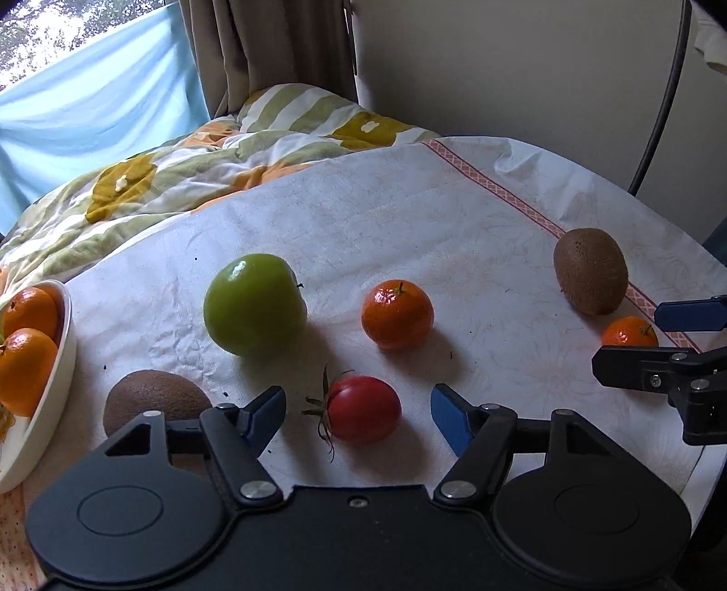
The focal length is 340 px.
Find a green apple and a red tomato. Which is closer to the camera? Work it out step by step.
Green apple: at (256, 310), depth ≈ 15.8 cm
Red tomato: at (364, 407), depth ≈ 13.7 cm
Compare the depths: 13.7 < 15.8
Closer to the camera: red tomato
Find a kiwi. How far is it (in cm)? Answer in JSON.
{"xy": [589, 263], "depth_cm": 17.1}
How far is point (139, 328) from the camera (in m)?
0.204
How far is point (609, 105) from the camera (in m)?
0.451
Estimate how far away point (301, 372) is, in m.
0.177
